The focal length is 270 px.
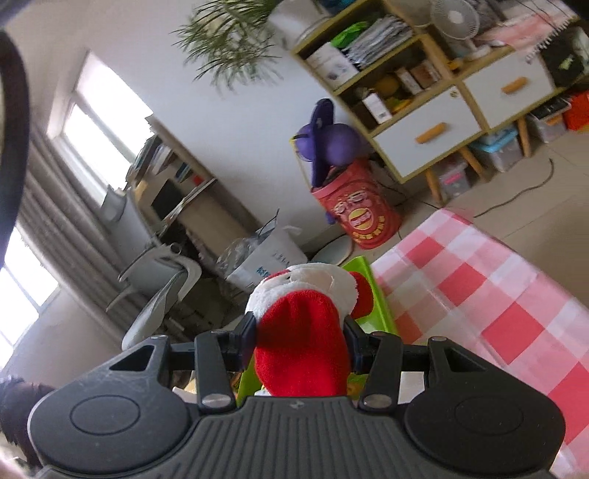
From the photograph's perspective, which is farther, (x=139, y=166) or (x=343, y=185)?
(x=139, y=166)

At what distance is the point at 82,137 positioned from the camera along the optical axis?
1.582m

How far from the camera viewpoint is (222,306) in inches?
74.62

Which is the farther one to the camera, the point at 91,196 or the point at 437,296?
the point at 91,196

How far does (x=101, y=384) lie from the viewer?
0.051 metres

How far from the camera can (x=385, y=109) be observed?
791 mm

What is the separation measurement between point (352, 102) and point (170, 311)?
5.170 ft

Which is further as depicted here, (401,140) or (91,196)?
(91,196)

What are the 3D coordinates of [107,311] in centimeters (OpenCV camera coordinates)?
(-115.5, 33.8, 136.3)

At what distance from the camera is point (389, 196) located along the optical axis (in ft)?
3.815

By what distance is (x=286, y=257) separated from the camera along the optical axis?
1238 millimetres

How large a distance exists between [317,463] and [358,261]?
40.2cm

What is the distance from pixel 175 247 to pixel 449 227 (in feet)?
3.828

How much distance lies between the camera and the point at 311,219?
1426mm

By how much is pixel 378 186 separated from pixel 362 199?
0.516 ft

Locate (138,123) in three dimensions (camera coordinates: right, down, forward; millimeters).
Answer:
(-1047, -874, 1442)

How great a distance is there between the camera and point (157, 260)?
1183 mm

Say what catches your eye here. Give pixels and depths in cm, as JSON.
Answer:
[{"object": "Santa plush", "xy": [306, 332], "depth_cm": 11.1}]
